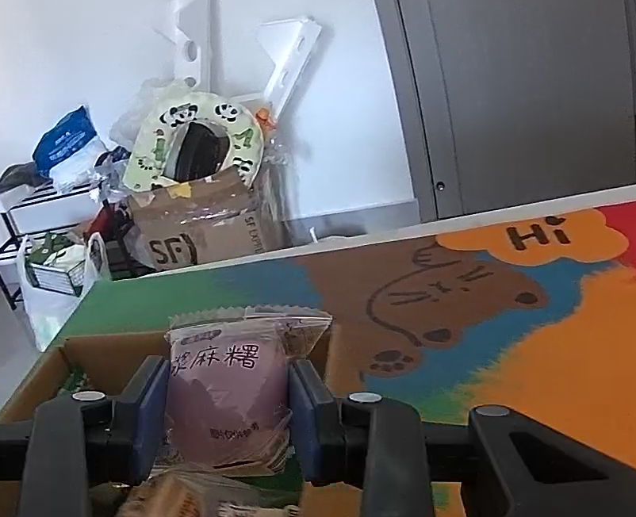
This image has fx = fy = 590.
camera-to-spot at column 239, row 113 minus camera-to-spot at column 75, row 342?
Options: 0.27 m | 0.58 m | 0.12 m | 1.28 m
1.28 m
What distance is the spot at column 339, row 184 from the camera at?
Options: 4.00 m | 1.99 m
1.99 m
What's the camera depth reading for the spot at column 405, row 135?
Options: 1.89 m | 3.73 m
1.89 m
Please report the distance between the lens and the spot at column 591, row 34.
Options: 1.68 m | 1.18 m
1.68 m
Tell me how far into the scene the spot at column 168, row 204 sits, measured from the camera.
Options: 1.02 m | 1.70 m | 0.62 m
1.70 m
Are the camera and the spot at column 188, row 253 more than 0.8 m apart?
Options: Yes | No
Yes
